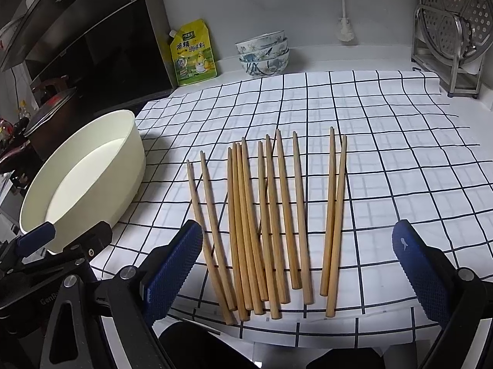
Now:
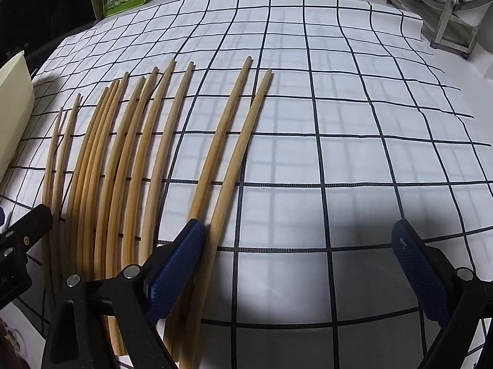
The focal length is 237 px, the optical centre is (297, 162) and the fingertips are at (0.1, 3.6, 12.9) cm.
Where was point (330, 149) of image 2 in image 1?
[392, 178]
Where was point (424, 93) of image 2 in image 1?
[444, 136]
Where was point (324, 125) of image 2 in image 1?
[387, 165]
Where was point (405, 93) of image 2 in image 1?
[432, 139]
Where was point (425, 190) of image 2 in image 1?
[448, 193]
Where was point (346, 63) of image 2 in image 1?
[392, 124]
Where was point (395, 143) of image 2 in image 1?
[428, 170]
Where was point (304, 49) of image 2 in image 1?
[364, 117]
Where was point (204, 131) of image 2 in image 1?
[320, 174]
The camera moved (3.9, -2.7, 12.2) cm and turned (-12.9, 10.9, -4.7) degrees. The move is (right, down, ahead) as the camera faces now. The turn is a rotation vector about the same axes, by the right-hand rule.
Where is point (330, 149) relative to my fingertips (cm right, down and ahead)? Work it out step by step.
Same point in image 1: (392, 178)
Lens distortion: too large to triangulate
Depth ≈ 15.1 cm
Right of the camera = (x - centre x) * depth / focal length = (330 - 297) * 15.1 / 237 = 2.1 cm
Down from the camera = (y - centre y) * depth / focal length = (149 - 162) * 15.1 / 237 = -0.8 cm
Offset = (right, down, depth) - fingertips = (2.1, -0.8, 15.1) - (0.1, 3.6, 12.9) = (2.0, -4.4, 2.2) cm
Would the fingertips close on that exact spot? no
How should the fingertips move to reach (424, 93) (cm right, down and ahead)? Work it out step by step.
Same point in image 1: (444, 136)
Lens distortion: too large to triangulate
Depth ≈ 19.8 cm
Right of the camera ≈ 12.2 cm
Down from the camera ≈ -6.7 cm
Offset = (right, down, depth) - fingertips = (12.2, -6.7, 19.8) - (0.1, 3.6, 12.9) = (12.1, -10.3, 6.9) cm
Would the fingertips close on that exact spot? no
